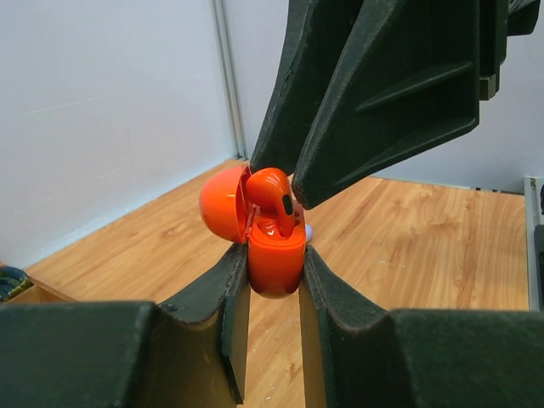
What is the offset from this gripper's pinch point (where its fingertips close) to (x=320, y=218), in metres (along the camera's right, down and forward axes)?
(0.079, 0.003, 0.464)

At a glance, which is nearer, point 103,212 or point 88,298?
point 88,298

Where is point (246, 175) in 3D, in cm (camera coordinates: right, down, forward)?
(-1.1, -1.2, 12.2)

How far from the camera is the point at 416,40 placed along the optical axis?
0.382 ft

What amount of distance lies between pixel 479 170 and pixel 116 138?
2.559 feet

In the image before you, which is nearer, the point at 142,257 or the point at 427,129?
the point at 427,129

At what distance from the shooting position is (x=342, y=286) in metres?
0.094

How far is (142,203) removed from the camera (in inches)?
30.57

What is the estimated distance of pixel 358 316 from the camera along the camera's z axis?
0.071 m

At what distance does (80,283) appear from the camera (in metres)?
0.510

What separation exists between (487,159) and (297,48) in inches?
28.10

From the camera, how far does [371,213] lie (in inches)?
24.04

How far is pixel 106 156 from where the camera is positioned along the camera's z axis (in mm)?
683

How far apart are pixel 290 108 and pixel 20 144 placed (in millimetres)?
608

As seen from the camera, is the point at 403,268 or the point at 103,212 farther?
the point at 103,212

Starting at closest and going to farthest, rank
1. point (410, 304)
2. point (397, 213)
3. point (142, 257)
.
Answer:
point (410, 304) < point (142, 257) < point (397, 213)

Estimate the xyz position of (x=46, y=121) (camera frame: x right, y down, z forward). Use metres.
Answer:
(-0.407, -0.150, 0.577)

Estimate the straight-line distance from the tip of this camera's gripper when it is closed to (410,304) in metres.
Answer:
0.319

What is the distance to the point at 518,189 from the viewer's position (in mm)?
690

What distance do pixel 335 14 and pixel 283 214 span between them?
89mm

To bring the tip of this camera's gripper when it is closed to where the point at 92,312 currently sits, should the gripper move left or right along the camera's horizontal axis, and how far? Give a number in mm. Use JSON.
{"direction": "left", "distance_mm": 18}

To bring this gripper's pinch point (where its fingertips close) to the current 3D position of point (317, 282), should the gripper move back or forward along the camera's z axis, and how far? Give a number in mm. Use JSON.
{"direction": "back", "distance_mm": 54}

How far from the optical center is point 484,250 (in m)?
0.482

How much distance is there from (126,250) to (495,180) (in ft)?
2.489

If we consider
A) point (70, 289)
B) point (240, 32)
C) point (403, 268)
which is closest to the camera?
point (403, 268)

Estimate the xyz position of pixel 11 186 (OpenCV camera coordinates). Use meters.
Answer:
(-0.447, -0.034, 0.551)

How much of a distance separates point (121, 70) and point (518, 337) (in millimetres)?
788
